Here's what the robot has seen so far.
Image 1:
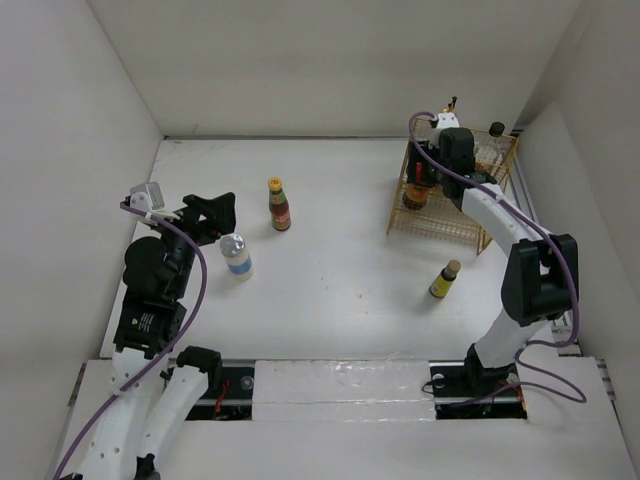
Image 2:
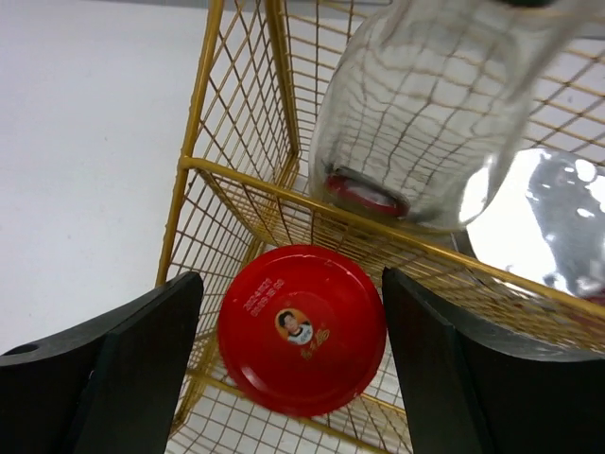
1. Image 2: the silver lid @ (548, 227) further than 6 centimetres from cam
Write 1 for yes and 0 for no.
1
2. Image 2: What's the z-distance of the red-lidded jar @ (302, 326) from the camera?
14 centimetres.
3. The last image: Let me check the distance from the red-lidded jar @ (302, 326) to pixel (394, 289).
4 centimetres.
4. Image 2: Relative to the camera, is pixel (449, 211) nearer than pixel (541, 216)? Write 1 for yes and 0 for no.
1
